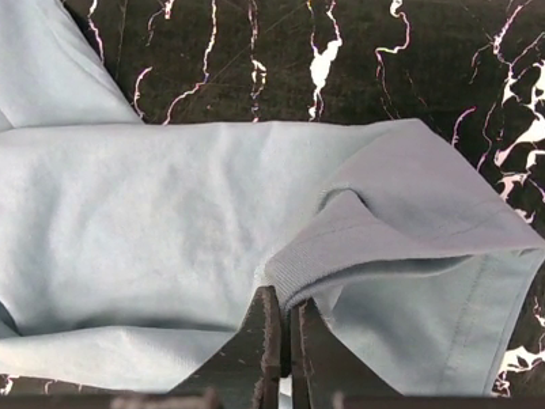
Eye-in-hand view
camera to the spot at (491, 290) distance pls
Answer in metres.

roughly 0.278 m

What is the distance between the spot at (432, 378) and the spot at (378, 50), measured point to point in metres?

roughly 0.183 m

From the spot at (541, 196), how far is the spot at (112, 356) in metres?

roughly 0.251 m

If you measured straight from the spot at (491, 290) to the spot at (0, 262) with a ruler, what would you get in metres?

roughly 0.278 m

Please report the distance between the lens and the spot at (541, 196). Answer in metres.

roughly 0.279 m

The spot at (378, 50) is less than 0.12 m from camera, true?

no

